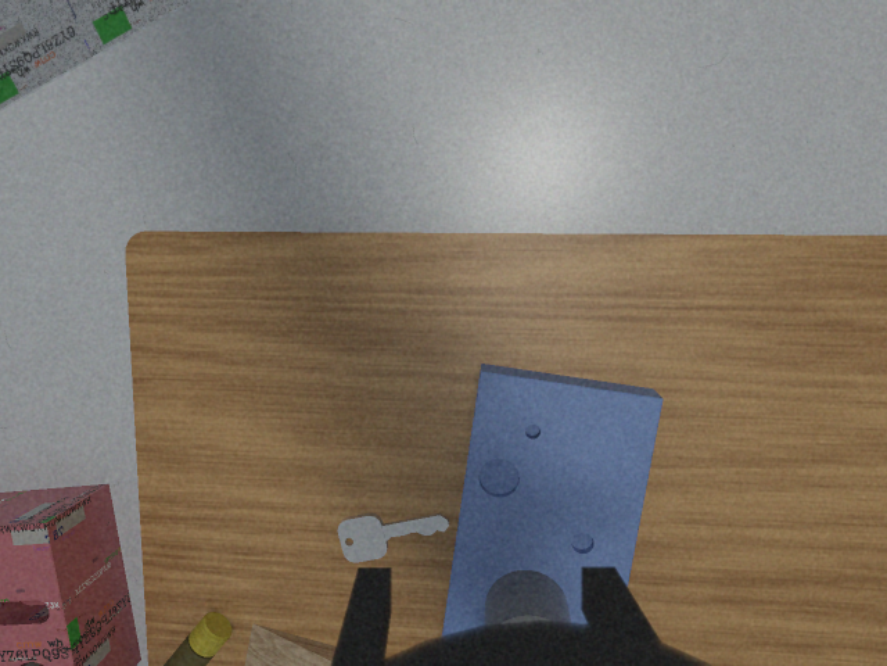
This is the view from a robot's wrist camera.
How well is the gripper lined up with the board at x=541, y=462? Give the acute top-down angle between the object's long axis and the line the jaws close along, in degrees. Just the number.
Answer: 82
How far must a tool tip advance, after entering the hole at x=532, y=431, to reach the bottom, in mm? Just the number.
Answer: 5
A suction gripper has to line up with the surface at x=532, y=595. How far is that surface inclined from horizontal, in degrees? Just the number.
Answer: 90
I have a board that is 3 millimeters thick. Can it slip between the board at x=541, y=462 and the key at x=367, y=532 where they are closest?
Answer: Yes
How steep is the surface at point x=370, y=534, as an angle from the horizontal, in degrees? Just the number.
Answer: 0
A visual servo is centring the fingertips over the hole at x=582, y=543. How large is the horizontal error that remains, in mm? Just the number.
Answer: 67
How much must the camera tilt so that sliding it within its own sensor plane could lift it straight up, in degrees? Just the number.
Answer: 81
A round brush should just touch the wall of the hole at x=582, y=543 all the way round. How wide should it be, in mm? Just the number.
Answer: 10
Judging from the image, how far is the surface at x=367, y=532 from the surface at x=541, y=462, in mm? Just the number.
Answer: 91
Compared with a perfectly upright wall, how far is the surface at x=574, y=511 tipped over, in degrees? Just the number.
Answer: 90
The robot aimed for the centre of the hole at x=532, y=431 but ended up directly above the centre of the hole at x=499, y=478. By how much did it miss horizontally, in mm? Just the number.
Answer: 25
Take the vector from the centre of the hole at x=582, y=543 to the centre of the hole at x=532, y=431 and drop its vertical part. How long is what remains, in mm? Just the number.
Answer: 54
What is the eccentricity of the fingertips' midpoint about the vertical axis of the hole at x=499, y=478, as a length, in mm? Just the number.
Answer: 26
